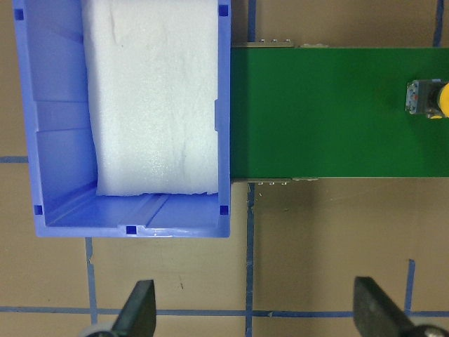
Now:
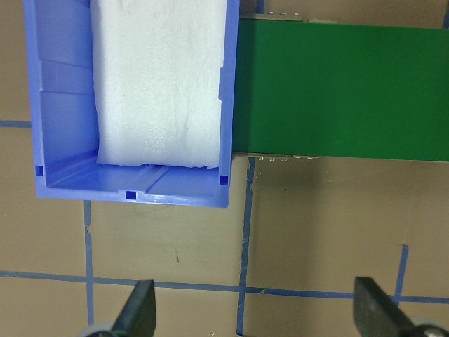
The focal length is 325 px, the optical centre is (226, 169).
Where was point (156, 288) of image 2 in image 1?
[161, 315]
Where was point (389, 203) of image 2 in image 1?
[391, 219]
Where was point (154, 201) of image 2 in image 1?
[155, 235]
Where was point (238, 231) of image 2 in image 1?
[241, 255]
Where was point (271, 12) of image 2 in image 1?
[262, 39]
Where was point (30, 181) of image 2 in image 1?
[29, 215]
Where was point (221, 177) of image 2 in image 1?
[221, 207]
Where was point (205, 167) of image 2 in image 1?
[205, 193]
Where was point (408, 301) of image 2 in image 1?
[419, 316]
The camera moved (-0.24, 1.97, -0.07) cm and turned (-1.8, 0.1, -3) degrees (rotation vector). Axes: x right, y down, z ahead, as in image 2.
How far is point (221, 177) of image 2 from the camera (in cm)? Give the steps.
In image 1: (221, 207)
Lens distortion: small
Without the rotation = (221, 207) rotated by (1.8, -0.1, 3) degrees = (219, 196)
Disparity in y = 196 - 177 = 19 px
Pixels from centre = 196 - 169 = 27 px
Depth = (focal length × move down - pixels from centre × move ahead) / disparity = (325 × 1.97 - 27 × (-0.07)) / 19 = (640.25 - (-1.89)) / 19 = 642.14 / 19 = 33.8 cm
